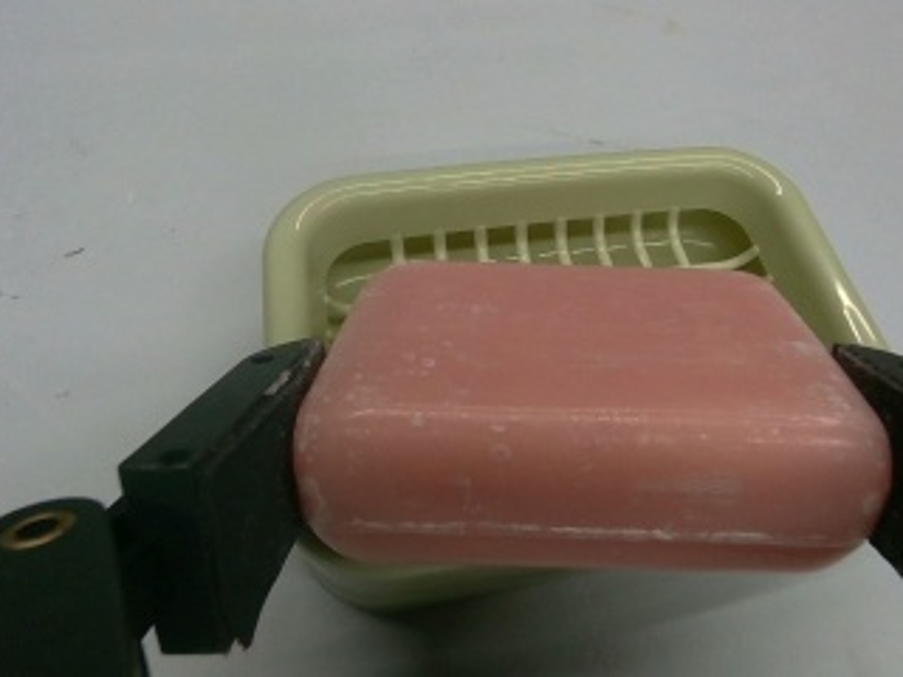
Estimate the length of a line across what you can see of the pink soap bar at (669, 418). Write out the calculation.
Physical span ≈ 6.8 cm
Opposite edges: (304, 409), (880, 424)
Span in the image = √((880 - 304)² + (424 - 409)²) = 576 px
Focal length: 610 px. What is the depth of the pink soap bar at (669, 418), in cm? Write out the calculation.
Depth = focal length × physical span / span in the image = 610 × 6.8 / 576 = 7.2 cm
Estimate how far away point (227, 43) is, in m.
0.198
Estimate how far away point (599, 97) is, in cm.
20.2
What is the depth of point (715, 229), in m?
0.154
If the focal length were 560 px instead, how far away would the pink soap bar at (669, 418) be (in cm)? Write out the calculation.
Depth = focal length × physical span / span in the image = 560 × 6.8 / 576 = 6.6 cm
